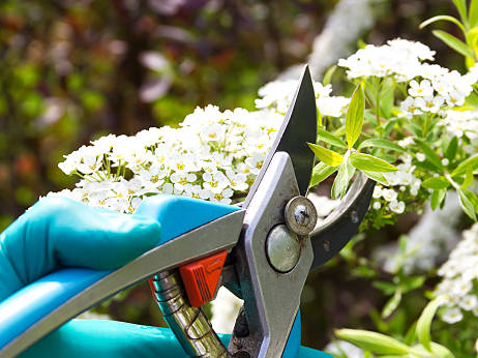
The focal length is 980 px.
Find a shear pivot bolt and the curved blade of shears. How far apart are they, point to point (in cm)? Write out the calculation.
Shear pivot bolt: pixel (282, 248), depth ≈ 36.8 cm
Curved blade of shears: pixel (295, 137), depth ≈ 38.1 cm
Offset in the image plane ≈ 4.3 cm
Depth offset = 38.1 − 36.8 = 1.3 cm
Straight-line distance = √(offset in the image plane² + depth offset²) = √(4.3² + 1.3²) = 4.5 cm
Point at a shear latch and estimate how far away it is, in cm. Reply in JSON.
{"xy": [203, 278], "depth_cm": 34.7}
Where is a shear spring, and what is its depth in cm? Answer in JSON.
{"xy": [192, 327], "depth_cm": 35.5}
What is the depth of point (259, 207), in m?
0.364
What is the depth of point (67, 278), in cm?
32.1
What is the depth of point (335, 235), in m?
0.398
